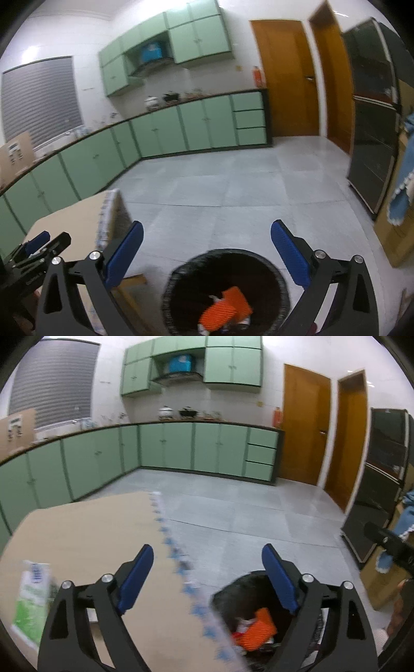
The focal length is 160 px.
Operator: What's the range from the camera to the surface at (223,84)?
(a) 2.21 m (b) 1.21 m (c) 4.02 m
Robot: a
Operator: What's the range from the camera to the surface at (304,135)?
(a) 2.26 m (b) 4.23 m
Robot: a
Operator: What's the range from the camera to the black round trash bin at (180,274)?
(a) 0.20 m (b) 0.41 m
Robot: b
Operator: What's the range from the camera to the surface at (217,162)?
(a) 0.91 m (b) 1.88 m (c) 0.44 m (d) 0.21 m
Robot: b
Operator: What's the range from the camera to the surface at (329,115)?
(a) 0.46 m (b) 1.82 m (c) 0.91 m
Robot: b
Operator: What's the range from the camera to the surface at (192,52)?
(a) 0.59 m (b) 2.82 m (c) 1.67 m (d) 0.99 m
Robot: c
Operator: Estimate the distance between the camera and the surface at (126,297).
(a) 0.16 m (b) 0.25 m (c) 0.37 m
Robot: c
